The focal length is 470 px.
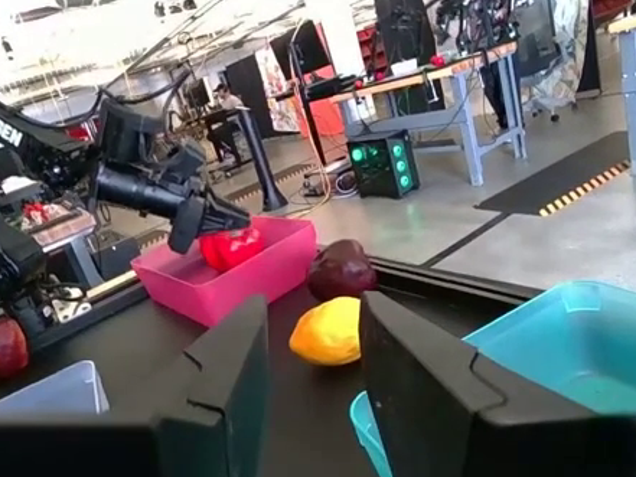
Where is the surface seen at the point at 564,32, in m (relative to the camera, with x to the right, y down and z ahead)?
(1.999, -1.688, 4.070)

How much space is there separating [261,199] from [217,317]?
4.133 meters

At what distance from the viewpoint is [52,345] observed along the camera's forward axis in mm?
650

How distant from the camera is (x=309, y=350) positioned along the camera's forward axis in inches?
15.77

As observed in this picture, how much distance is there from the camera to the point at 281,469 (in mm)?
323

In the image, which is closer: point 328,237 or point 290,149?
point 328,237

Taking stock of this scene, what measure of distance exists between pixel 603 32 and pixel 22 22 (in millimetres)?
5501

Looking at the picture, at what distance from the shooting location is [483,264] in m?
2.352

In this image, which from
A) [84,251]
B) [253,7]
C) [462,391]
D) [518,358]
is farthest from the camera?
[253,7]

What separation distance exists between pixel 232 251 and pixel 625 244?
6.802 ft

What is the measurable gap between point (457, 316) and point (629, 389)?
14.8cm

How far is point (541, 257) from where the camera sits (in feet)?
7.418

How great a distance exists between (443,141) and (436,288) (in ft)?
12.156

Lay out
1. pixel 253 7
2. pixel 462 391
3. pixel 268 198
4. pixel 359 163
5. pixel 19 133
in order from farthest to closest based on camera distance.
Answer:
pixel 253 7 > pixel 268 198 > pixel 359 163 > pixel 19 133 > pixel 462 391

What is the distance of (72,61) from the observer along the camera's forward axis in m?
4.695

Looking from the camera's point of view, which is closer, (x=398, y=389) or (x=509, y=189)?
(x=398, y=389)

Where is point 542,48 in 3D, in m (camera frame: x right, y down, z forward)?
(1.805, -1.543, 4.012)

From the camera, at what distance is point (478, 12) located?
3478mm

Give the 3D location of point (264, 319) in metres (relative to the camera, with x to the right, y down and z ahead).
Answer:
(-0.011, 0.016, 0.093)

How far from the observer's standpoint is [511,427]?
56 millimetres

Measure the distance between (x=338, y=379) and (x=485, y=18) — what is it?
370.3 cm

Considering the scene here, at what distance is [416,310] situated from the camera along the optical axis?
0.469 meters

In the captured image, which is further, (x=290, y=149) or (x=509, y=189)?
(x=290, y=149)
